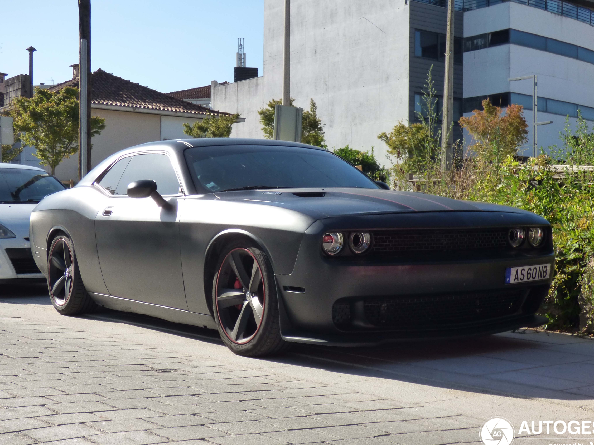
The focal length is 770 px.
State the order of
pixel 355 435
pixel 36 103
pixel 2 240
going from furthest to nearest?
pixel 36 103, pixel 2 240, pixel 355 435

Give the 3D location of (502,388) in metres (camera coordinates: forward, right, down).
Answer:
(3.99, 1.07, 0.87)

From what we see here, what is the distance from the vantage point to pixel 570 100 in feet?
147

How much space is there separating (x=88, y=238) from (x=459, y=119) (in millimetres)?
36902

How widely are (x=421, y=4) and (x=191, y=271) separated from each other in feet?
132

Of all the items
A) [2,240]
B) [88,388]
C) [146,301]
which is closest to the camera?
[88,388]

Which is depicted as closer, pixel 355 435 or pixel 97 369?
pixel 355 435

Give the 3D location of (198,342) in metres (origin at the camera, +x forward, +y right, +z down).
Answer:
(5.45, -0.70, 0.85)

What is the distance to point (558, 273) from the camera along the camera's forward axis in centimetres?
578

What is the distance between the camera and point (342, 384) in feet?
13.6

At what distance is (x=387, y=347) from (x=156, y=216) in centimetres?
184

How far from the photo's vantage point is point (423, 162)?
345 inches

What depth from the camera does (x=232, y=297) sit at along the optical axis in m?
4.78

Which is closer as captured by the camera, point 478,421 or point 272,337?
point 478,421

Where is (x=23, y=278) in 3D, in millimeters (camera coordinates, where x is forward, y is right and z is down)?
(8278, -2939, 598)

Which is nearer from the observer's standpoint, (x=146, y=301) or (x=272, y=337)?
(x=272, y=337)

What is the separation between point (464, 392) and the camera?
3923mm

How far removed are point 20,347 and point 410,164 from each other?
16.4 feet

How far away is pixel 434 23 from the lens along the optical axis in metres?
43.2

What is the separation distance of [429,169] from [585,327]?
319cm

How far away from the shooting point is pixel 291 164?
18.7 ft

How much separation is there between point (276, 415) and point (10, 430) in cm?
112

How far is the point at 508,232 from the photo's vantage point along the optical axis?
4.79 metres
